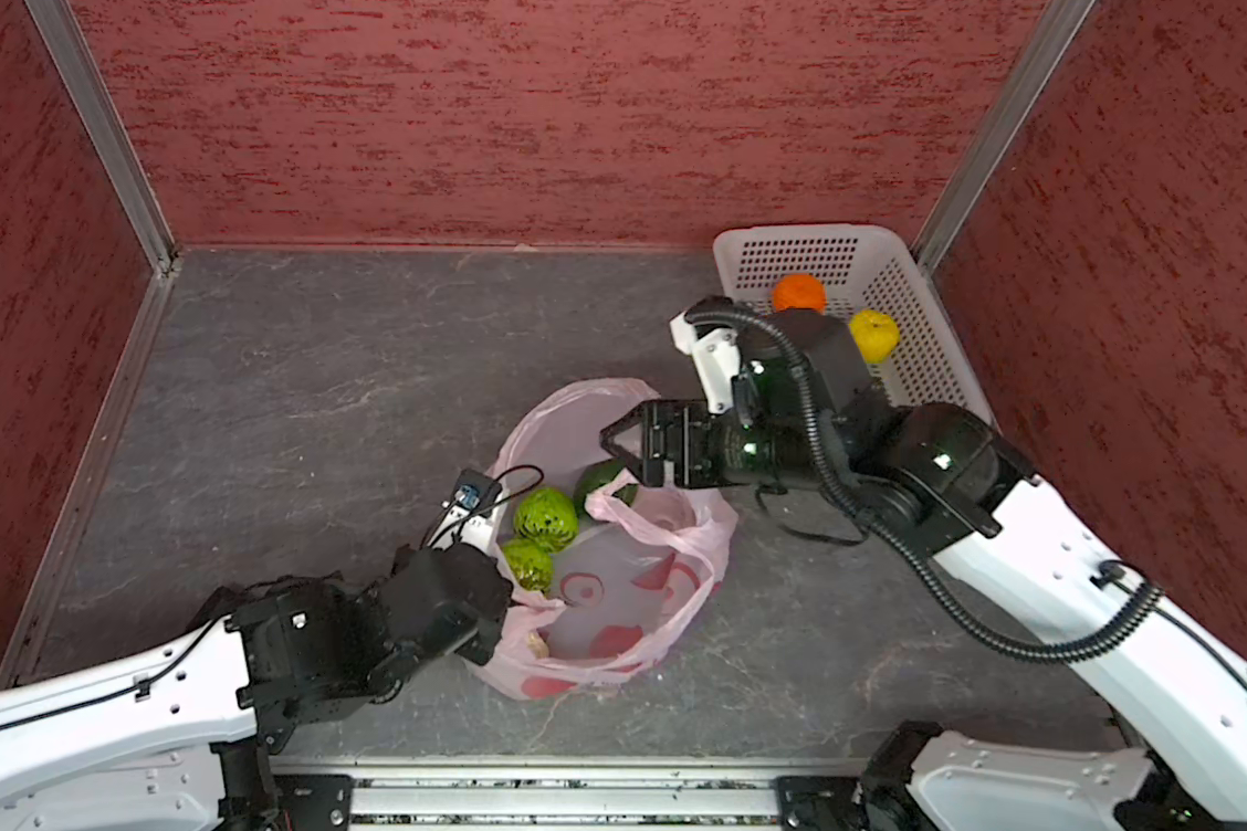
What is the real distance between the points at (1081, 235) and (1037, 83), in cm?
21.7
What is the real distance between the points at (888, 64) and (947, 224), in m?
0.314
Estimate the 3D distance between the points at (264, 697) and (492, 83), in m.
0.791
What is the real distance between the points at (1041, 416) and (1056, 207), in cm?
26.5
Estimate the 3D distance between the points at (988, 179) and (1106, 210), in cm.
23.0
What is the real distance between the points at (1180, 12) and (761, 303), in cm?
55.5
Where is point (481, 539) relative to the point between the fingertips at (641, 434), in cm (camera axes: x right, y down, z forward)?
-13.8, 7.7, -5.5
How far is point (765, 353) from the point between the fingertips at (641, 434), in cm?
20.9
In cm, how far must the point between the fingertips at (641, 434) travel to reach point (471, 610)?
24.3
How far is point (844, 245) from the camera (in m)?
1.140
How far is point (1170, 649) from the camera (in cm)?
41.4
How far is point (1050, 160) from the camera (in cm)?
101.1
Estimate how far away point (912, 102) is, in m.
1.080
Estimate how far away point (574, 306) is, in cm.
117.7
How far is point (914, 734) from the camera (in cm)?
67.8
